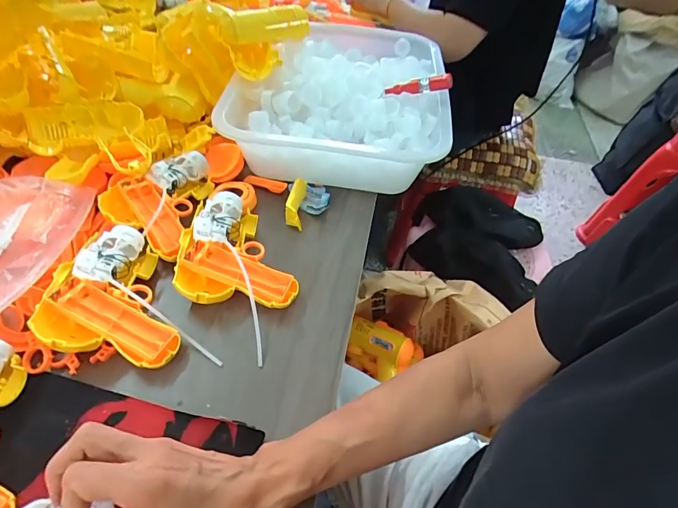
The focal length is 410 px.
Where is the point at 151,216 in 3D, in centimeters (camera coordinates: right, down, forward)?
(-21.7, -4.4, 46.8)

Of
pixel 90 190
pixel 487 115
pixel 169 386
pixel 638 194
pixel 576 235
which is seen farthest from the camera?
pixel 576 235

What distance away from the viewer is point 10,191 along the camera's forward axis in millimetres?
406

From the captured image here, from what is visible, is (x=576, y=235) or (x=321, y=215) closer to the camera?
(x=321, y=215)

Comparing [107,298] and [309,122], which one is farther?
[309,122]

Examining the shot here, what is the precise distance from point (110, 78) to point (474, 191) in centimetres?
78.9

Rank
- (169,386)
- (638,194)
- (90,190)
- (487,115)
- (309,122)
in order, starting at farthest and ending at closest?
(638,194) → (487,115) → (309,122) → (90,190) → (169,386)

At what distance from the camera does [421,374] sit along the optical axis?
345mm

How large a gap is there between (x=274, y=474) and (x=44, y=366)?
236 mm

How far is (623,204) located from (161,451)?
1582 mm

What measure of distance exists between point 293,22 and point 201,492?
23.30 inches

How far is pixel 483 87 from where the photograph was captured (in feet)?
2.888

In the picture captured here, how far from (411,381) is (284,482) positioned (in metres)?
0.128

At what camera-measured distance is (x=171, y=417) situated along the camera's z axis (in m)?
0.341

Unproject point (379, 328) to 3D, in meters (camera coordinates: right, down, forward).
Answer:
(0.075, 0.139, 0.758)

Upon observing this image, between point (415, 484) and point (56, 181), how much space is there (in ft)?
1.633

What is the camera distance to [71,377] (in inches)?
14.12

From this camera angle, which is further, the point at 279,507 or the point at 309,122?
the point at 309,122

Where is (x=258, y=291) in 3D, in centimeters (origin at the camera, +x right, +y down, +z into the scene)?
(-8.1, 3.7, 40.8)

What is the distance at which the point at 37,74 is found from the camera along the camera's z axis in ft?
1.764

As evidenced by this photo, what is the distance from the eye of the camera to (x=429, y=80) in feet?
1.735

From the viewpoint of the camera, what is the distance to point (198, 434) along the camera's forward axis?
0.333 metres

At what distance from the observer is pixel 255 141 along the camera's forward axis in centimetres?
47.0
